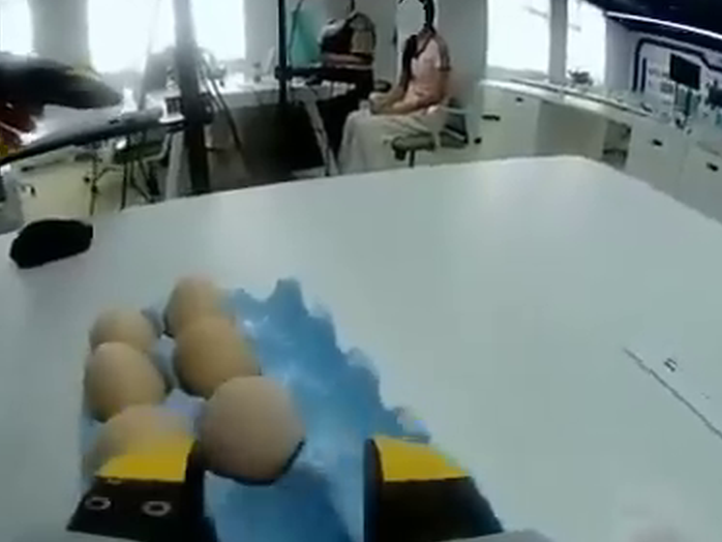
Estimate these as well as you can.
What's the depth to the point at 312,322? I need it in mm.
247
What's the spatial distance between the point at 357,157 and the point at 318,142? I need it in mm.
229
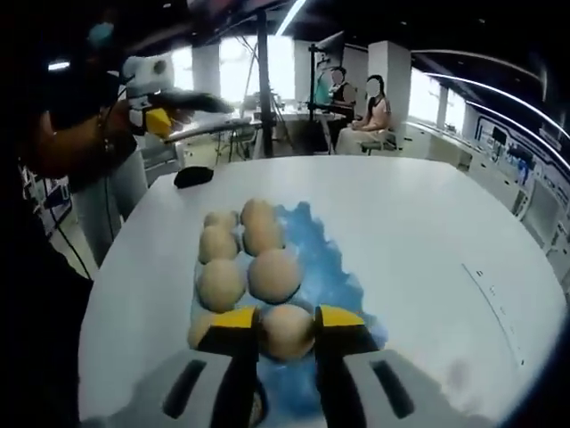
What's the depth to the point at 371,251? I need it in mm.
229
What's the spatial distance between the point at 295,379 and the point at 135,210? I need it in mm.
423
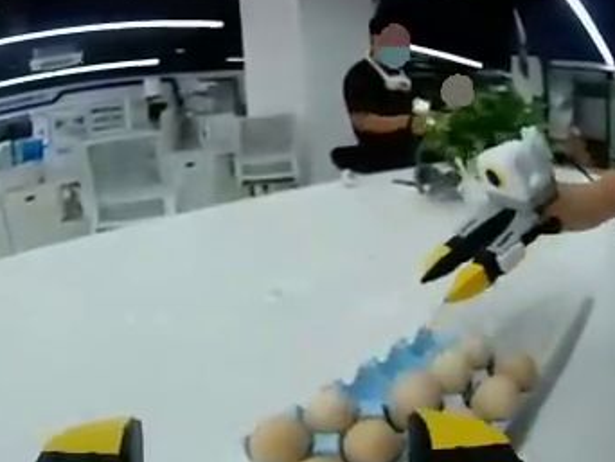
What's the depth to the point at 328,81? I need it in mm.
3506
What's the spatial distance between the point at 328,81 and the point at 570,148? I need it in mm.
4716
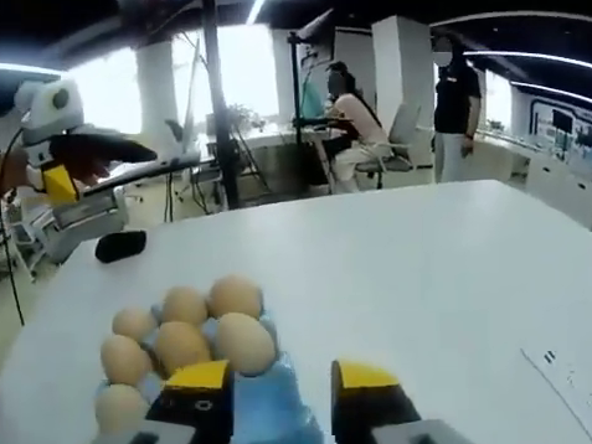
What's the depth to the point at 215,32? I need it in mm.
515
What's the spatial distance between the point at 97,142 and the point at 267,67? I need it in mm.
4335
